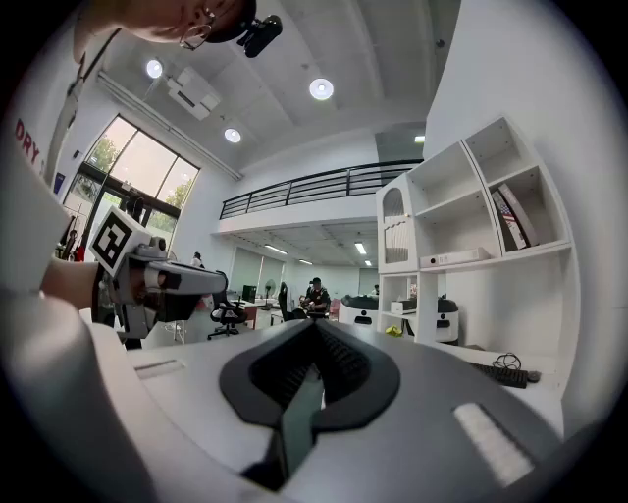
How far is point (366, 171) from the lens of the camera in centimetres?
287.0

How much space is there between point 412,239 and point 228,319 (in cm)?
254.5

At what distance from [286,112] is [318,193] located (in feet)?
8.998

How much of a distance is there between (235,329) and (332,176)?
3724mm

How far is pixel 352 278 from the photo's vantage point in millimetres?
5553

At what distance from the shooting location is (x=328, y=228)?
12.010 feet

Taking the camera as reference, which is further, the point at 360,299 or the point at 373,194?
the point at 373,194

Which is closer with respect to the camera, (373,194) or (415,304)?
(415,304)

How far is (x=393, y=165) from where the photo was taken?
104.76 inches

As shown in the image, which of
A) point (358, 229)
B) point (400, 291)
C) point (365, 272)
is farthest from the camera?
point (365, 272)

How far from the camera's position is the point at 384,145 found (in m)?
3.260

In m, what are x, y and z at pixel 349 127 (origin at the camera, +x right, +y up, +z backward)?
(0.883, 3.156, -3.200)

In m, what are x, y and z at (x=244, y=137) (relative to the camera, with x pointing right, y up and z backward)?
(-2.399, 3.728, -4.020)

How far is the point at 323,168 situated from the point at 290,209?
1333 millimetres

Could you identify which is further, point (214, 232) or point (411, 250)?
point (214, 232)

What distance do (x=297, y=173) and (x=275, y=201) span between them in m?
0.971

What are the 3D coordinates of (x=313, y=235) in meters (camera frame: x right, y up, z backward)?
(-0.072, 0.349, -4.118)

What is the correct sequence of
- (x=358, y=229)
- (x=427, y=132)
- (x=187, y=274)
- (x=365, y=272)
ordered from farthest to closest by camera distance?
(x=365, y=272)
(x=358, y=229)
(x=427, y=132)
(x=187, y=274)

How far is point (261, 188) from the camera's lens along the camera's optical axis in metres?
4.170

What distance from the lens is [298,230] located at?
393.3cm

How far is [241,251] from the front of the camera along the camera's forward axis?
5573mm

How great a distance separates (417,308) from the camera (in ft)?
2.121

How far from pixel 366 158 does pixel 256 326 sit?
15.857 ft
